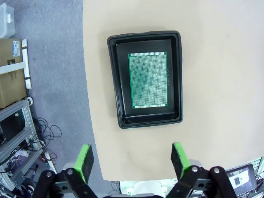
Q1. length the flat BCB @ <148, 80> please
I need it in millimeters. Roughly is fine.
A1. approximately 119 millimeters

Q2. distance camera the flat BCB @ <148, 80>
I need it in millimeters. Roughly is fine.
A2. approximately 311 millimeters

Q3. Before the grasp: does the flat BCB @ <148, 80> fit within a 200 millimeters grip aperture?
A3. yes

